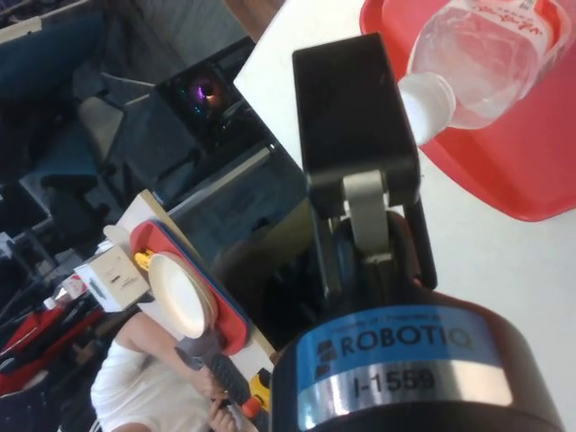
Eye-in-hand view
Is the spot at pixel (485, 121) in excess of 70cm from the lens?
No
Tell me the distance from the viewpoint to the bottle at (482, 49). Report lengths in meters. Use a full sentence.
The bottle at (482, 49) appears at a camera distance of 0.29m.
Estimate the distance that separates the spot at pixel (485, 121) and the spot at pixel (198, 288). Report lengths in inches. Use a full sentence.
The straight-line distance between the spot at pixel (485, 121) and the spot at pixel (198, 288) is 39in.
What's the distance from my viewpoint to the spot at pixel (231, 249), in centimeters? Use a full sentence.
Along the camera's viewing axis, the spot at pixel (231, 249) is 174cm out.
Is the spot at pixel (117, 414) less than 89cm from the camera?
No
